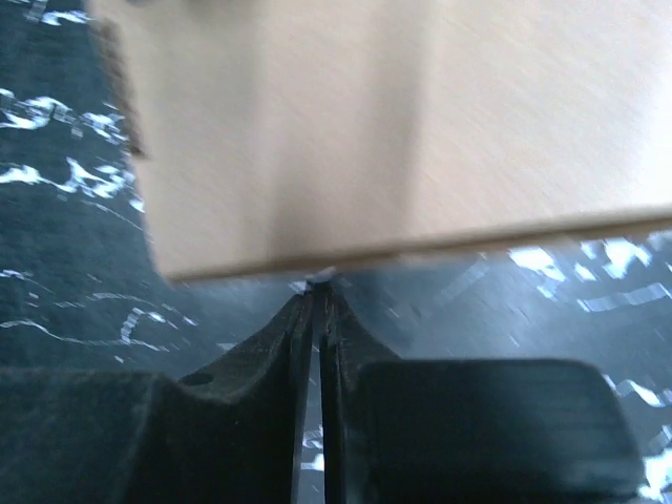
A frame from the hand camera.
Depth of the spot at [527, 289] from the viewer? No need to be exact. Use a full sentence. The distance between the lens and the spot at [527, 289] is 16 cm.
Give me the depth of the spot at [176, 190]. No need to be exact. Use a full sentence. Relative to the camera, the spot at [176, 190] sits at a depth of 10 cm.
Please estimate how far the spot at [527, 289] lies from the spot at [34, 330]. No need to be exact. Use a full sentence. The distance of the spot at [527, 289] from the spot at [34, 330] is about 20 cm.
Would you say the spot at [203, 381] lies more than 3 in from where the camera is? No
